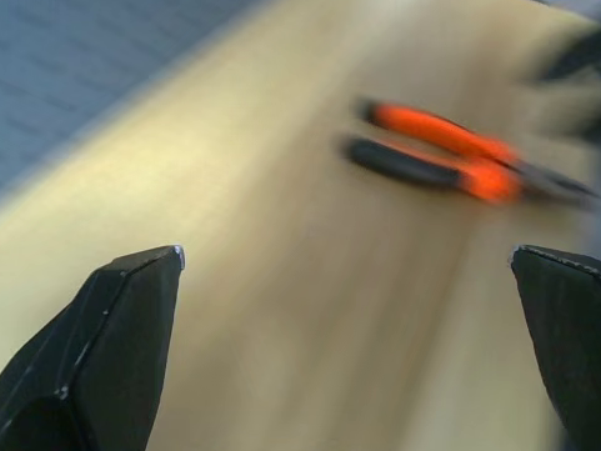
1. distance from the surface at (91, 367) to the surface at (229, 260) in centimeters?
18 centimeters
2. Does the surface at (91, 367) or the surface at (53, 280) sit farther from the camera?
The surface at (53, 280)
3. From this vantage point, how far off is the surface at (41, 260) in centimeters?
24 centimeters
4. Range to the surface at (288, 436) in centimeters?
20 centimeters
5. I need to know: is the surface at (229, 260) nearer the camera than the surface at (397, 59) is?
Yes
